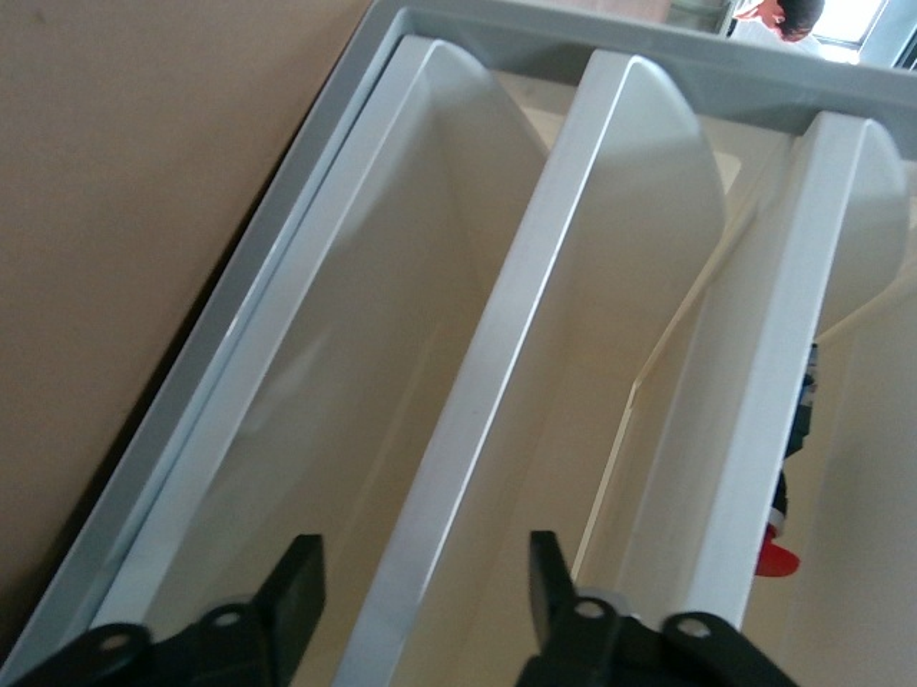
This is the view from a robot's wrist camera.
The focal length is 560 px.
For the tool tip to get to the drawer at pixel (474, 388), move it 1.3 cm to the right, 5.4 cm up and 1.5 cm back.
